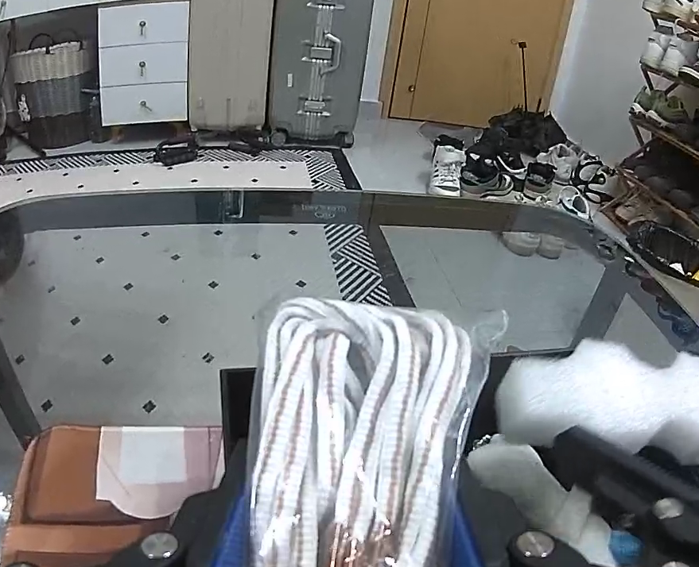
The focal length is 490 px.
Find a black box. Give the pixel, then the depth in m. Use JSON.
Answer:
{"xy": [238, 403], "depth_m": 0.158}

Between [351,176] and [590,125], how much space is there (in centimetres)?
135.3

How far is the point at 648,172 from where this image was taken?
4.918 feet

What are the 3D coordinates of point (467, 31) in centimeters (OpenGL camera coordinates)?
(56.7, 124.3, -211.5)

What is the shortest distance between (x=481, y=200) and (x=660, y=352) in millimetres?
265

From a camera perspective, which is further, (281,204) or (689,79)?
(689,79)

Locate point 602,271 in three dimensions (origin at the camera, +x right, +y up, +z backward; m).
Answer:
(0.255, 0.016, -0.447)

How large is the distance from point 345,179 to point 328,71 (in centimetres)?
43.7

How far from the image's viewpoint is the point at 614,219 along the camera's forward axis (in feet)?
5.31

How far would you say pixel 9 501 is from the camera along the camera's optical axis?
174mm

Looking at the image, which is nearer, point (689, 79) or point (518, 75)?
point (689, 79)

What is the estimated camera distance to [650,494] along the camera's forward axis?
0.11m

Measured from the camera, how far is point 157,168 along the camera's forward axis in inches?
61.55

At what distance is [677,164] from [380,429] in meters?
1.86

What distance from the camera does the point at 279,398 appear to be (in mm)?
110

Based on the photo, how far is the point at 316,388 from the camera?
112 millimetres

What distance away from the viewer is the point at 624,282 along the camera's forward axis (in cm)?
43.6

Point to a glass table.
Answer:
[162,291]

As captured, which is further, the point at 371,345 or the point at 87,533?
the point at 87,533
